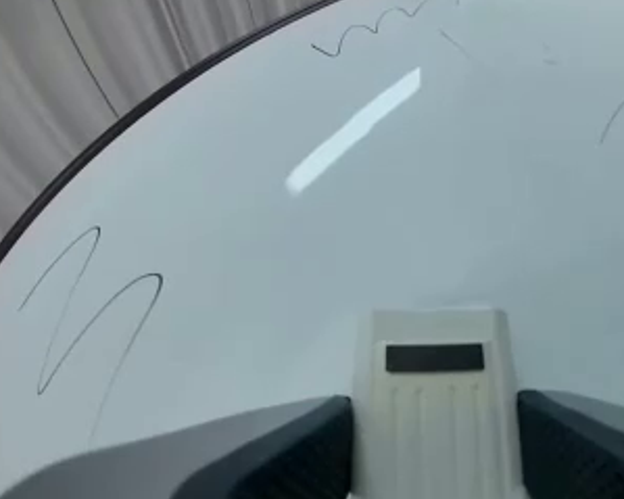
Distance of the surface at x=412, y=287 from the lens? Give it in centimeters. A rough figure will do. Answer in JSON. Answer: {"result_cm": 14}
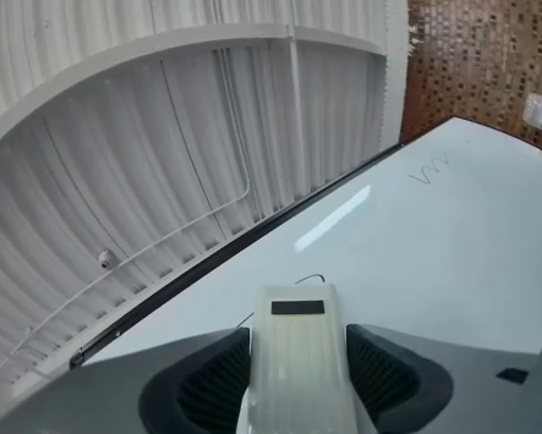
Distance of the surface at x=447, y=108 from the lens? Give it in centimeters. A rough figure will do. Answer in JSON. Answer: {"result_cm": 125}
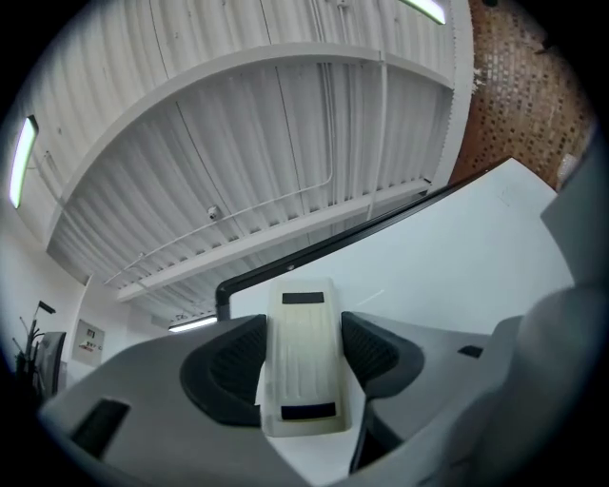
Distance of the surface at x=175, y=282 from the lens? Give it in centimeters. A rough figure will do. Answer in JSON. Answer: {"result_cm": 149}
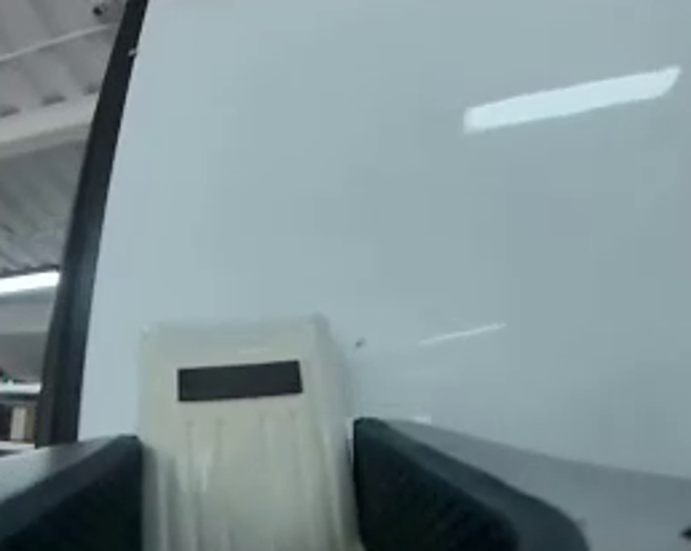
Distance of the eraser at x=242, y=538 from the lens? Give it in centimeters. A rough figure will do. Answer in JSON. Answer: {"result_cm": 11}
